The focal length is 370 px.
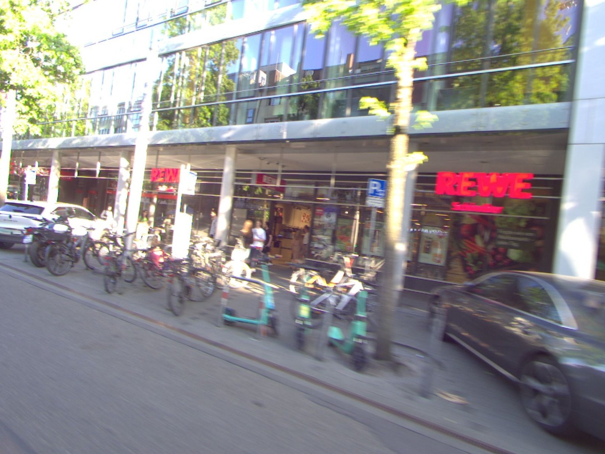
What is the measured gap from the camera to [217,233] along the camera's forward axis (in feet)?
42.7

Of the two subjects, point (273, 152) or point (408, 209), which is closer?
point (408, 209)

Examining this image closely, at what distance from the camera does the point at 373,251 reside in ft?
42.8

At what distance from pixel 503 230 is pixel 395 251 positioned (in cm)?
719

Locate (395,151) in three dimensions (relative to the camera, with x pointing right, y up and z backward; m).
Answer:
(1.34, 1.04, -5.30)

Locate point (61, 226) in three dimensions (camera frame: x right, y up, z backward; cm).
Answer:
(-663, 1, -1064)

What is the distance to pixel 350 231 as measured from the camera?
1373cm

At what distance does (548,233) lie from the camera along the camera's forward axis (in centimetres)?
1016

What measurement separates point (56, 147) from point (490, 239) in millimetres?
20100

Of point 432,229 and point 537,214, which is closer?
point 537,214

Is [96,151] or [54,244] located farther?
[96,151]

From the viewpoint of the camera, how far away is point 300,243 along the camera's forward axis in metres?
14.8

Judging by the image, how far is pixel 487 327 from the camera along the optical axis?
4.85 m

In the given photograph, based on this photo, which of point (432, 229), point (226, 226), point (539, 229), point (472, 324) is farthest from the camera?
point (226, 226)

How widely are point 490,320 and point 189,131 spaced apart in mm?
11823

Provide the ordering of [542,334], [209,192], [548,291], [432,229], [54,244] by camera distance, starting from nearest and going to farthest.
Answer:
1. [542,334]
2. [548,291]
3. [54,244]
4. [432,229]
5. [209,192]

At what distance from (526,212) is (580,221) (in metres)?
3.86

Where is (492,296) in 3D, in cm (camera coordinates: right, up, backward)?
(292, -102, -555)

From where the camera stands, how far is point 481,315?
5089 millimetres

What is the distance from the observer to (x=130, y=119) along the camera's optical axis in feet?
53.9

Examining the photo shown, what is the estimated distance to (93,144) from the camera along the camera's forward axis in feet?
56.6

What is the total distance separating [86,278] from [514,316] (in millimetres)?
8907

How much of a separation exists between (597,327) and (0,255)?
13.8 meters
